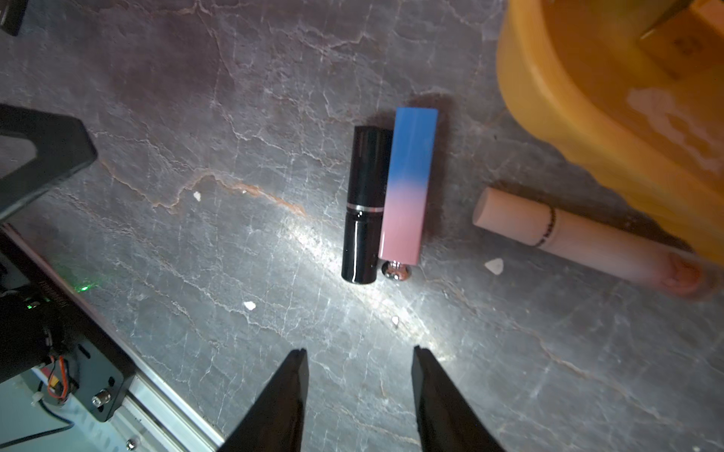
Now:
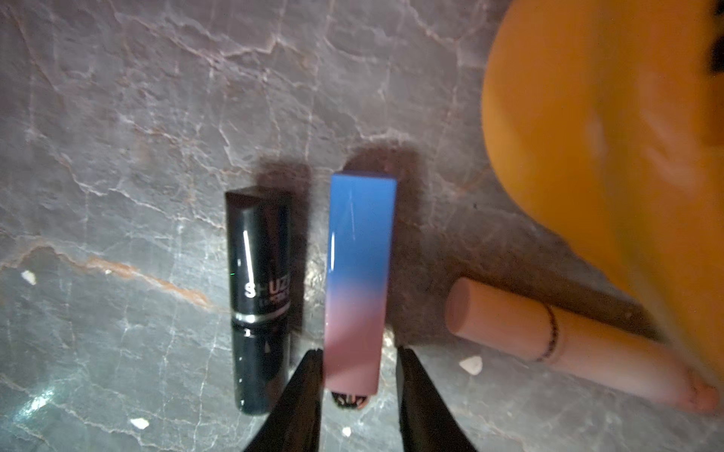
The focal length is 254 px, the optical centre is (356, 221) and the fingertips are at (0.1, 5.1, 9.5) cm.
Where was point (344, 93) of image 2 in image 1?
[404, 64]
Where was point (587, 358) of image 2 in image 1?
[579, 240]
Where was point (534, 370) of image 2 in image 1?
[548, 271]
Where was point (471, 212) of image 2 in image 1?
[493, 142]
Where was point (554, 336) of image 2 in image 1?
[553, 221]
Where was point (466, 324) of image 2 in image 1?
[483, 213]
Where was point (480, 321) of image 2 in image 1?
[495, 210]
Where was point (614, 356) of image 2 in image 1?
[602, 240]
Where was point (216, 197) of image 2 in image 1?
[317, 139]
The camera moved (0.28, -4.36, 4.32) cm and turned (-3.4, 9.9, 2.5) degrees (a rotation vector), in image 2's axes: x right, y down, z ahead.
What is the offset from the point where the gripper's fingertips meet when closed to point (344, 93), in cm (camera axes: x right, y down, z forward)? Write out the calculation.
Same point in image 1: (404, 64)
Lens distortion: small, but non-square pixels can throw off triangulation
Estimated depth ≈ 8.4 cm
Right of the camera ≈ -0.4 cm
Down from the camera ≈ -4.0 cm
From the fingertips = (right, down, depth) - fingertips = (-0.4, -4.0, 8.4) - (0.1, 5.1, 9.5) = (-0.5, -9.1, -1.1) cm
Is that point where the fingertips would close? no
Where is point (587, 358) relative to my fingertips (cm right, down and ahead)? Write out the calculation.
Same point in image 1: (579, 240)
Lens distortion: small
Without the rotation = (579, 240) rotated by (3.4, -9.9, -2.5) degrees = (511, 216)
Disparity in y = 216 - 358 = -142 px
Pixels from centre = 216 - 221 = -5 px
Depth = (focal length · move down - pixels from centre · move ahead) / disparity = (254 · (-4.36) - (-5) · 4.32) / (-142) = (-1107.44 - (-21.6)) / (-142) = -1085.84 / (-142) = 7.6 cm
Right of the camera ≈ 6.9 cm
Down from the camera ≈ 3.9 cm
From the fingertips = (right, down, depth) - fingertips = (6.9, 3.9, 7.6) - (0.1, 5.1, 9.5) = (6.8, -1.2, -1.9) cm
Is that point where the fingertips would close? no
